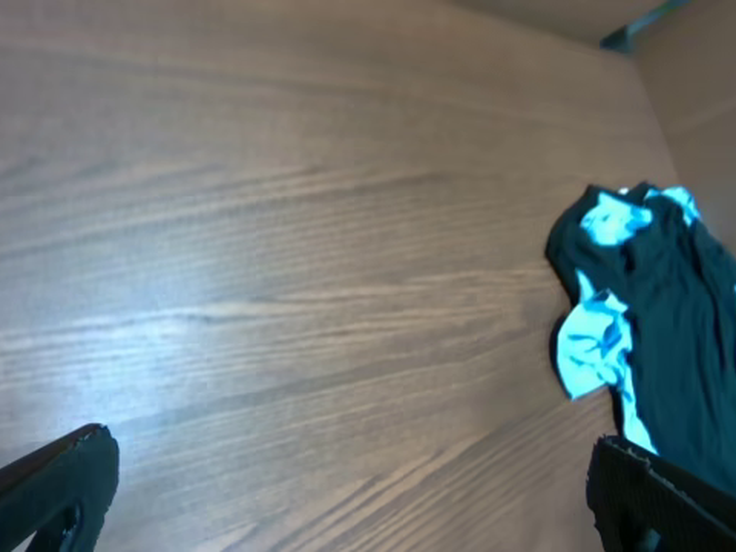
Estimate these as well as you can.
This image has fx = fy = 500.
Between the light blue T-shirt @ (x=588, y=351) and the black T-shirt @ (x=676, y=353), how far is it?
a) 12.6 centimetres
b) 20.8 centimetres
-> b
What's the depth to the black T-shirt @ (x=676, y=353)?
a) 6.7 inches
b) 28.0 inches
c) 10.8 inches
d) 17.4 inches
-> b
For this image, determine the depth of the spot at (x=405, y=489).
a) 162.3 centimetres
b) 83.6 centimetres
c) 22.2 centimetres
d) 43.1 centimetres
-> d
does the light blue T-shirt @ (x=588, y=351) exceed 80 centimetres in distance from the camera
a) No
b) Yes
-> a
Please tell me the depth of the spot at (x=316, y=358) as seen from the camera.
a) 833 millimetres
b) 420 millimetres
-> b
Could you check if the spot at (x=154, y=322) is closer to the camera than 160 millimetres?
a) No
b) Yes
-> a
